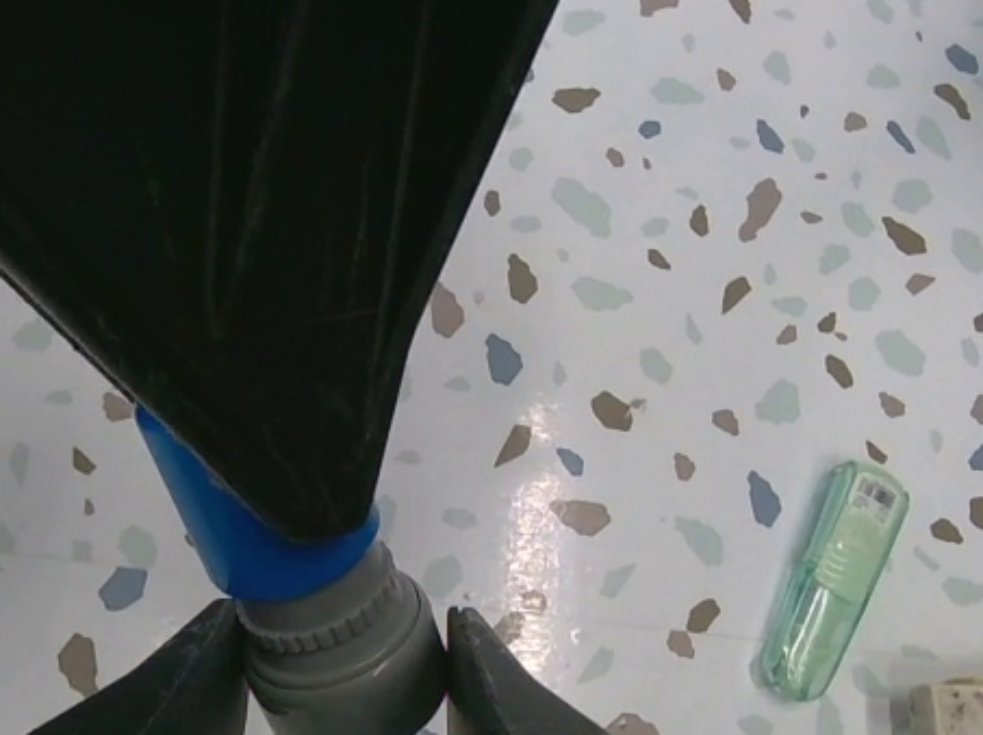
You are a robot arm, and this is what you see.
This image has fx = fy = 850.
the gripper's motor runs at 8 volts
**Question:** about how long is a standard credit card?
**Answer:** a standard credit card is about 8.6 cm long.

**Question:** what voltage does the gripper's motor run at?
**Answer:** 8 volts

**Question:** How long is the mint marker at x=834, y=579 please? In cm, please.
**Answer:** 8.5

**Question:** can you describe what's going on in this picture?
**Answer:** a dark gripper is holding something grey with a blue section, and a big black shape covers the upper left. below is a shiny white speckled surface with a see-through mint green item on the right and part of a beige block in the bottom right corner.

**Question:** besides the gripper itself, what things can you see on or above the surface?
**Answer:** a mint green plastic item, a blue and grey item, a beige block

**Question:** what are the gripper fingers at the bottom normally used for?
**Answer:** grabbing and holding objects

